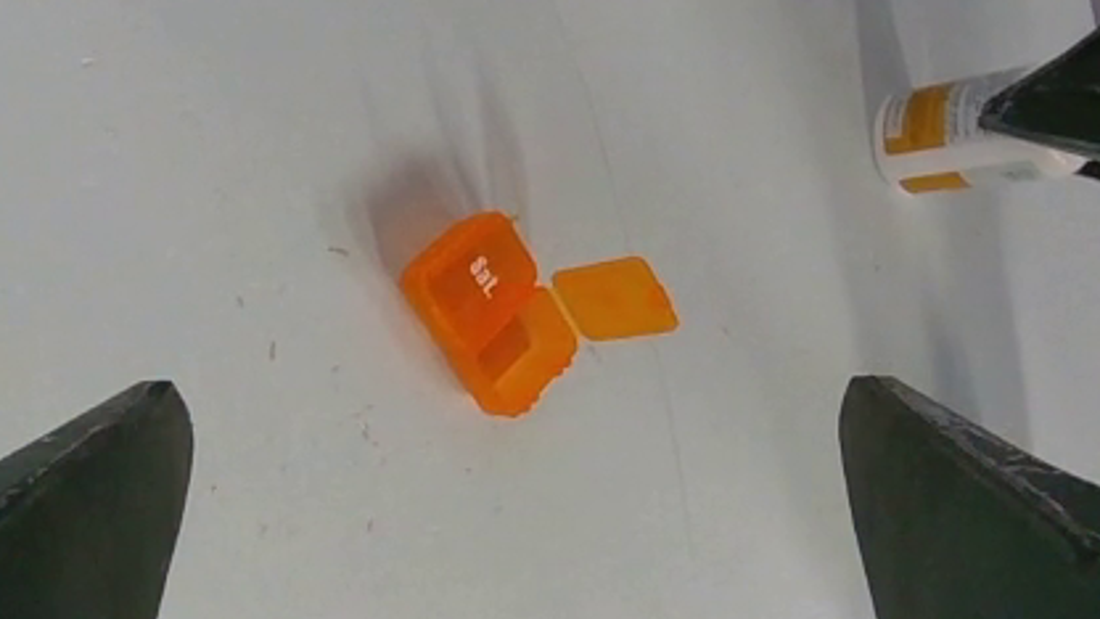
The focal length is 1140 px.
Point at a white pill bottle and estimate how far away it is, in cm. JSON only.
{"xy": [940, 154], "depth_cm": 50.9}
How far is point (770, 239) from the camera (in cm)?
48.0
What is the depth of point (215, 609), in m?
0.32
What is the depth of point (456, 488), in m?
0.37
